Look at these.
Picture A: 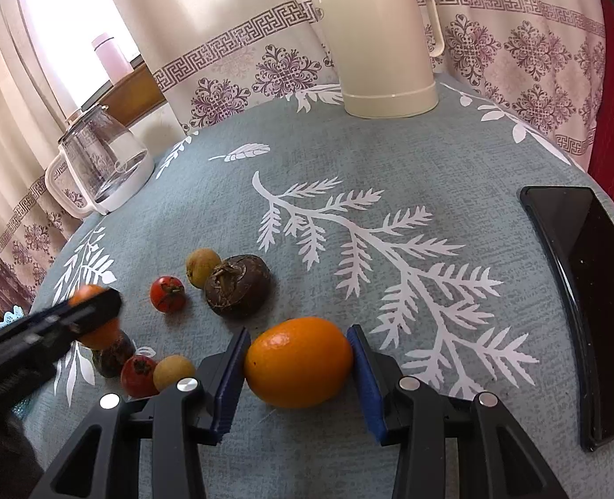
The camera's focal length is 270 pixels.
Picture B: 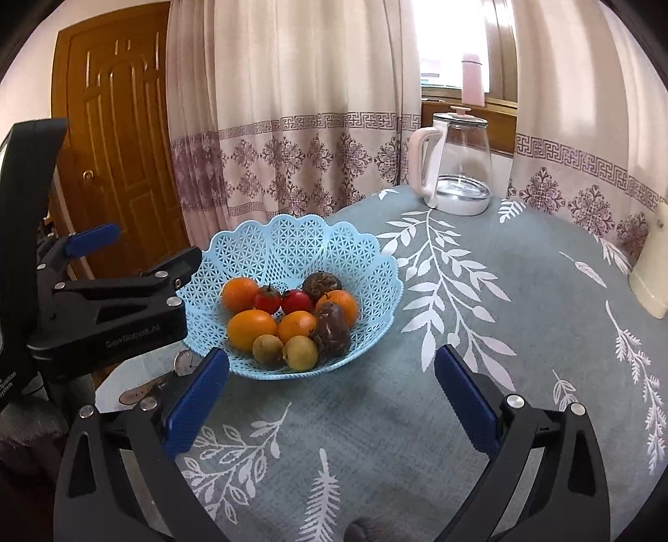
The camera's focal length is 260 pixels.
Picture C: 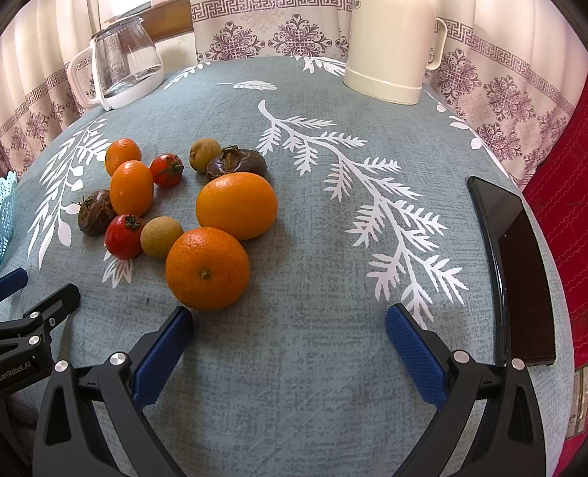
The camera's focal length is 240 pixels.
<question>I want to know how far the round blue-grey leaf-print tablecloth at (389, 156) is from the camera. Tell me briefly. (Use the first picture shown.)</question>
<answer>Looks like 21.5 cm.</answer>
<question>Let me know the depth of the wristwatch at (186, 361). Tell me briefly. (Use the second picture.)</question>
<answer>About 19.7 cm.</answer>
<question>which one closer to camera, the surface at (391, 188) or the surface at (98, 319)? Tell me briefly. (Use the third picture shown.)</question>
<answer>The surface at (98, 319), it seems.</answer>
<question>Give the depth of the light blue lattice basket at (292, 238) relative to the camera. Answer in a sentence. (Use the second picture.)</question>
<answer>The depth is 31.3 cm.</answer>
